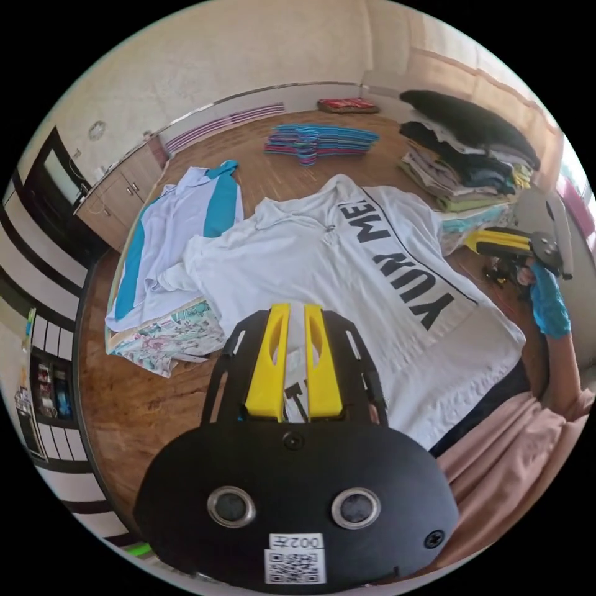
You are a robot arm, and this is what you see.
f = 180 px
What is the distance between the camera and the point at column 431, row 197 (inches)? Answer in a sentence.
Relative to the camera, the point at column 431, row 197 sits at a depth of 16.4 in.
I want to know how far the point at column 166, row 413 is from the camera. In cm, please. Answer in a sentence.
From the lens, the point at column 166, row 413 is about 69.8 cm away.
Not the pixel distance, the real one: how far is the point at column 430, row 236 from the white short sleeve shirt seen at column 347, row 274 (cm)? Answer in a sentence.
From the point at column 430, row 236 to the white short sleeve shirt seen at column 347, row 274 it is 25.4 cm.
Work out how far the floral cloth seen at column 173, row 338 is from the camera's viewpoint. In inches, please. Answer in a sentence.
The floral cloth seen at column 173, row 338 is at a depth of 15.9 in.
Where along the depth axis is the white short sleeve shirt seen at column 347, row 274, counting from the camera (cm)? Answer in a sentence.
The white short sleeve shirt seen at column 347, row 274 lies at roughly 30.6 cm from the camera.
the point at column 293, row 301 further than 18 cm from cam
yes
